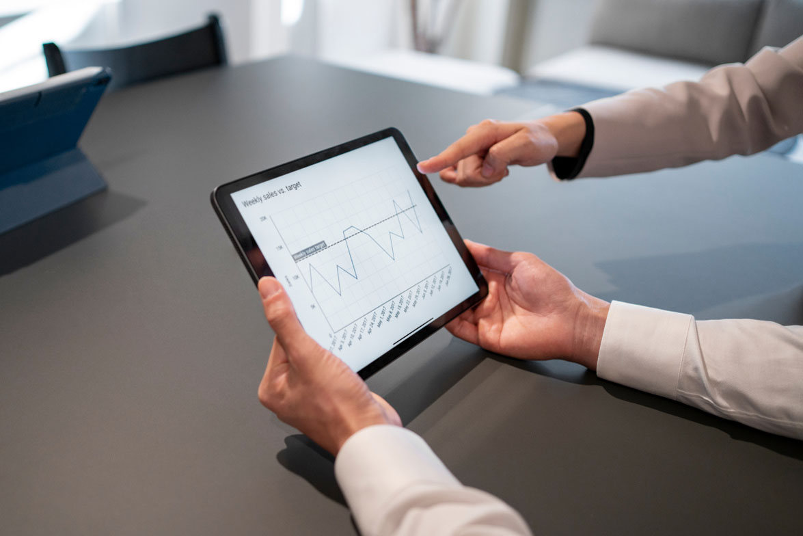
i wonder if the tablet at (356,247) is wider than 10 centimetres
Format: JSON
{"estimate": true}

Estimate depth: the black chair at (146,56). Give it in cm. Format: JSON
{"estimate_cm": 178.9}

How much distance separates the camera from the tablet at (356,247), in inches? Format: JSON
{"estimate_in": 34.3}

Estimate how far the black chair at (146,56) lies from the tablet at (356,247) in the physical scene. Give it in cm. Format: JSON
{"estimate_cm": 113.3}

